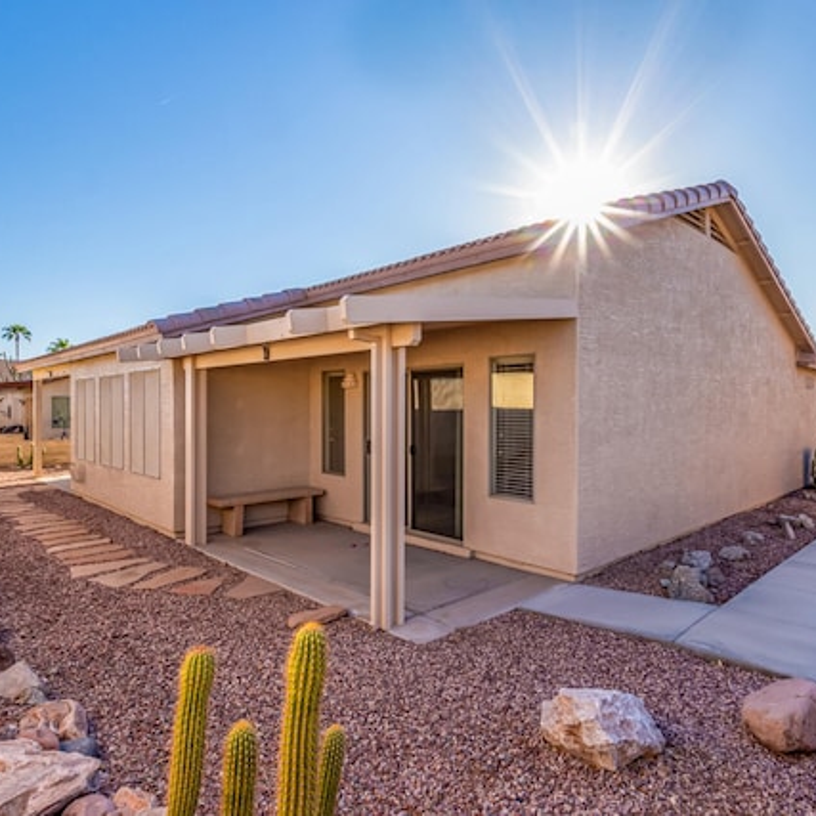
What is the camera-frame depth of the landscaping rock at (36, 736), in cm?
342.0
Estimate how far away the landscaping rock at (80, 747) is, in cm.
350.2
